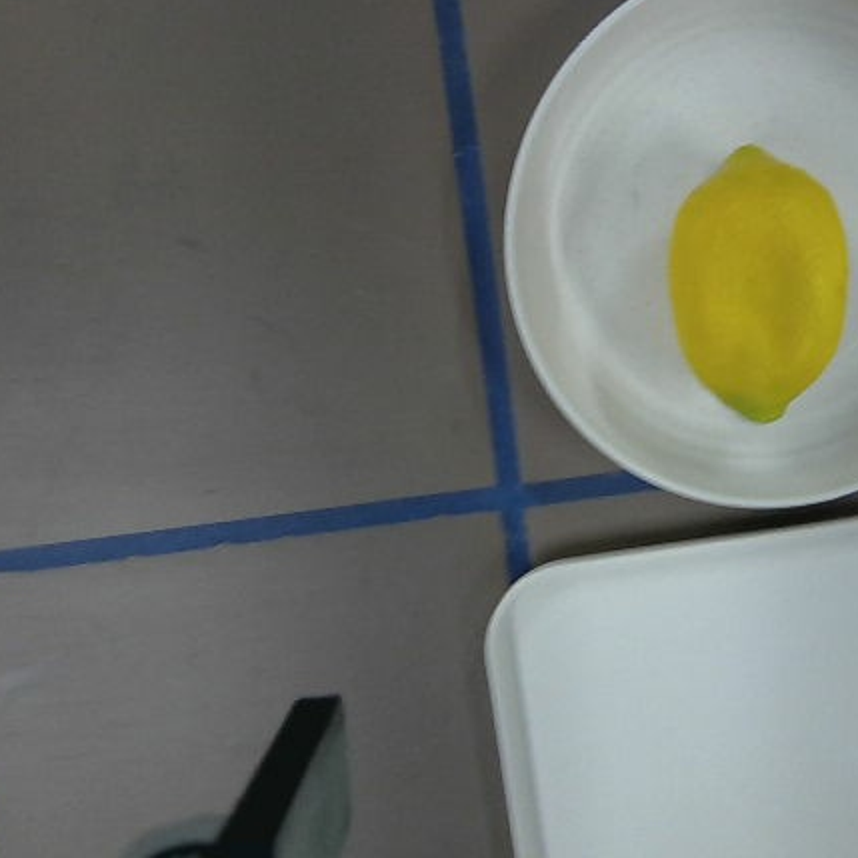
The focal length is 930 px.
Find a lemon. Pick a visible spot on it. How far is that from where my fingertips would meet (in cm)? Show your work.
Where the fingertips would meet: at (622, 712), depth ≈ 16.0 cm
Lemon: at (757, 247), depth ≈ 29.9 cm
Ahead = object depth - fingertip depth = 29.9 - 16.0 = 13.9 cm
Right of the fingertips ≈ 5.3 cm
Down from the fingertips ≈ -10.0 cm
Total distance = √(ahead² + right² + down²) = √(13.9² + 5.3² + (-10.0)²) = 17.9 cm
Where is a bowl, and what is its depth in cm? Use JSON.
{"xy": [823, 59], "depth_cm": 34.6}
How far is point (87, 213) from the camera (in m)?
0.35
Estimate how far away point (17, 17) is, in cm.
33.5
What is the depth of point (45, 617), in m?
0.37
